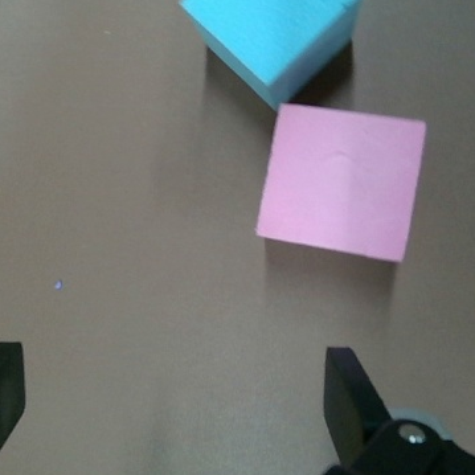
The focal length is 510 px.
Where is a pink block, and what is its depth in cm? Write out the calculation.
Pixel: (343, 167)
Edges: (268, 167), (414, 192)
Size in the image = √((414 - 268)² + (192 - 167)²) = 148 px
True size ≈ 6.2 cm
Distance = focal length × true size / size in the image = 510 × 6.2 / 148 = 21.4 cm
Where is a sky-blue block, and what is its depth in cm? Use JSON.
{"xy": [273, 8], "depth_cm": 23.1}
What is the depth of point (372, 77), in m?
0.280
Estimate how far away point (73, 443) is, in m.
0.298
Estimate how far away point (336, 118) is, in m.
0.224
